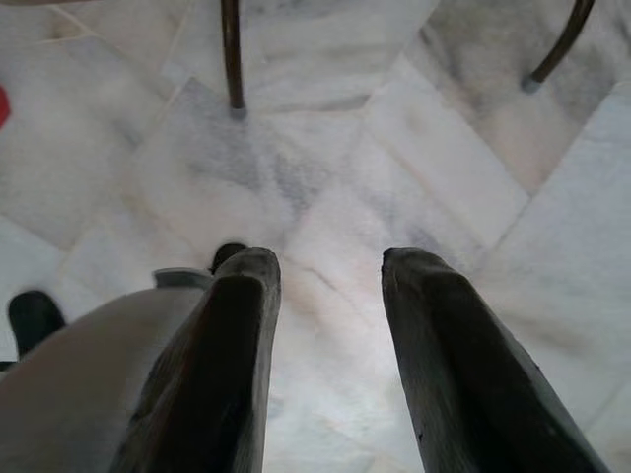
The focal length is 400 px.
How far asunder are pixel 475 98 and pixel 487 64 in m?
0.057

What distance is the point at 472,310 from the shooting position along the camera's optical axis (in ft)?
0.214

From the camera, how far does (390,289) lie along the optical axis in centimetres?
9.1

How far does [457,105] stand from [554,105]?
0.536 feet

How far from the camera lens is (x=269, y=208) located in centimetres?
62.9

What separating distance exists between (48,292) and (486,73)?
77.1 cm

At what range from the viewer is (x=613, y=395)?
0.701m

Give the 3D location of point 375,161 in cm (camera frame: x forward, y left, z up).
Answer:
(63.8, -9.8, 11.4)

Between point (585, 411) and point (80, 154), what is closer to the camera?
point (80, 154)

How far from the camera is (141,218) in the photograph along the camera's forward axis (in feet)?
2.019

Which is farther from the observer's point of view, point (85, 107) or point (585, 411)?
point (585, 411)

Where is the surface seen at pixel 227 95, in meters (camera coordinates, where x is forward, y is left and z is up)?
(0.613, 0.134, 0.212)

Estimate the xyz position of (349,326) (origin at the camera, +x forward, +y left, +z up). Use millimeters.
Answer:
(649, -58, -154)

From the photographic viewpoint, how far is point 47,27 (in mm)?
593

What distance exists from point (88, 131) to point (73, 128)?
0.072 ft

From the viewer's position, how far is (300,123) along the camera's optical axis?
624mm

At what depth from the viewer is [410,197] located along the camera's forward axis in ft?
2.116

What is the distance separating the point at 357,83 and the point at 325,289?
1.087ft

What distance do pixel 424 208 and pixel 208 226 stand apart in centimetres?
34.7

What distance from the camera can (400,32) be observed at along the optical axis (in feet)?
2.060
